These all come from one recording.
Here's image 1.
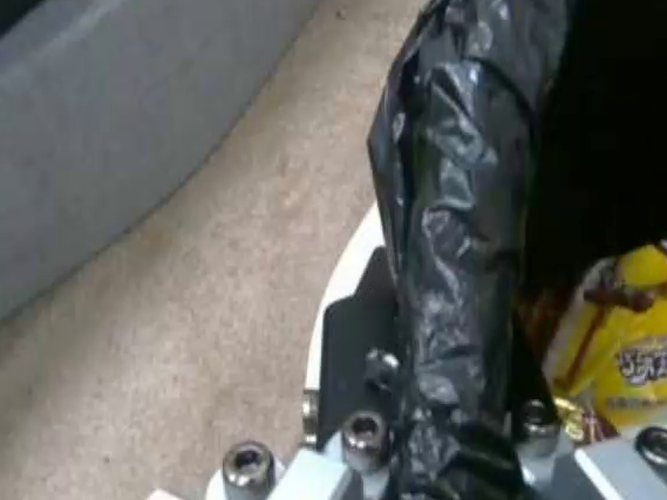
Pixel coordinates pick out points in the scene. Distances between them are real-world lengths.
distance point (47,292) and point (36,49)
about 182 mm
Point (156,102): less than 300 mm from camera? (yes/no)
no
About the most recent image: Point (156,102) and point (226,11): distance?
about 98 mm
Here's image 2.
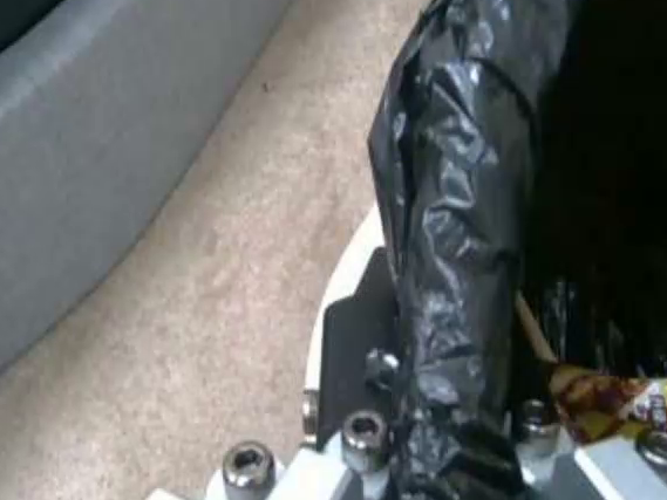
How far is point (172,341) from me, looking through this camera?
about 504 mm
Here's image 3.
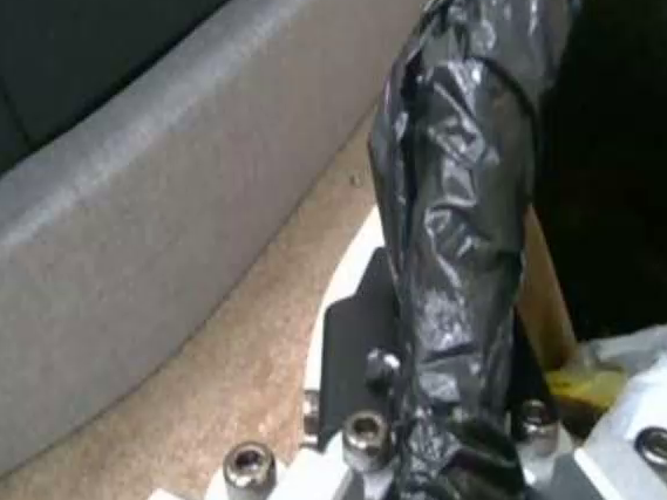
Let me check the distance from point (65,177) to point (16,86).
about 50 mm
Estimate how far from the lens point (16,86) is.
about 361 mm
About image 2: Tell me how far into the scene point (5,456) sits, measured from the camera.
about 461 mm
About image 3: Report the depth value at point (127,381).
about 479 mm
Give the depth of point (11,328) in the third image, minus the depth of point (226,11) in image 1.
-171 mm
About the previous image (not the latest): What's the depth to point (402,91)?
about 101 mm
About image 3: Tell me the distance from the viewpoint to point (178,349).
about 507 mm
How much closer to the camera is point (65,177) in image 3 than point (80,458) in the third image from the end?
58 mm
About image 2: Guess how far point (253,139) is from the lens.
about 638 mm
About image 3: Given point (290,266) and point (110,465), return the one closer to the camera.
point (110,465)
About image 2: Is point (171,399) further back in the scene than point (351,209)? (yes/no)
no
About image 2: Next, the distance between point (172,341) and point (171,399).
about 50 mm
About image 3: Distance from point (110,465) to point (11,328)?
about 121 mm
